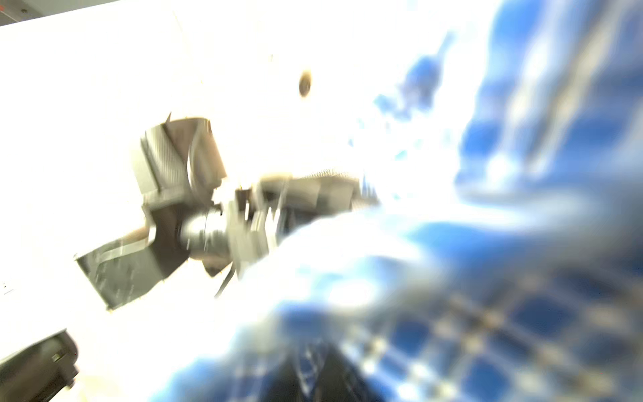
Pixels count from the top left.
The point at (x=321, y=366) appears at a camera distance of 2.6 in.
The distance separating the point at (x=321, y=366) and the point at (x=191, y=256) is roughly 6.7 in.
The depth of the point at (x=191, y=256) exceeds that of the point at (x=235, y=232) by 2.4 in.
